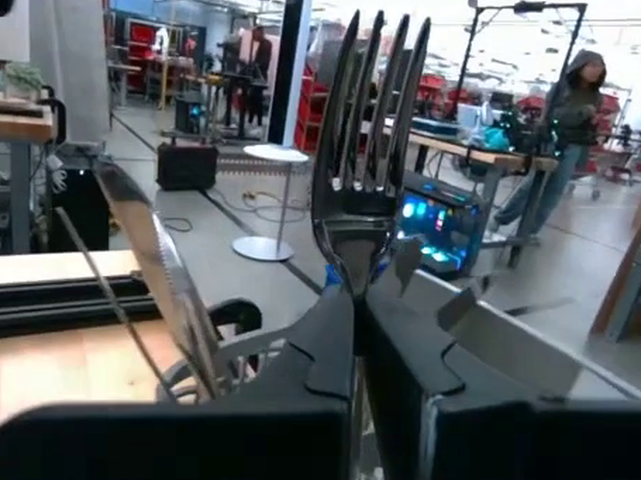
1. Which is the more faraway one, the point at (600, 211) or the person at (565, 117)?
The farther one is the point at (600, 211).
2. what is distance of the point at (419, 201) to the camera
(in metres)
Looks like 3.09 metres.
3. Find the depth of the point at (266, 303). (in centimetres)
I'd say 234 centimetres.
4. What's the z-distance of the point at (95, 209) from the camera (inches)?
Around 76 inches.
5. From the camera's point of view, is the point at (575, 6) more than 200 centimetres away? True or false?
True.
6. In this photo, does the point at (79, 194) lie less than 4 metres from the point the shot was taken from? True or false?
True.
